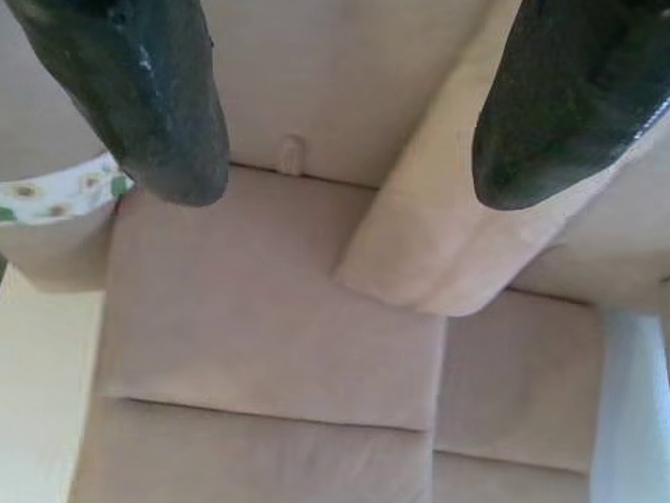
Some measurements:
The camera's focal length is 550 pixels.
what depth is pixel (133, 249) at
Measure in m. Approximately 0.87 m.
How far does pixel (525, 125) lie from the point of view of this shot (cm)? Approximately 8 cm.
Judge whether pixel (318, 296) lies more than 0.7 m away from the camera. Yes.
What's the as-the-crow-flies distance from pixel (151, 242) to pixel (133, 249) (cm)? Approximately 3 cm.
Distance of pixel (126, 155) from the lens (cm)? Approximately 7 cm.
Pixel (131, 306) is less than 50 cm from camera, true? No.
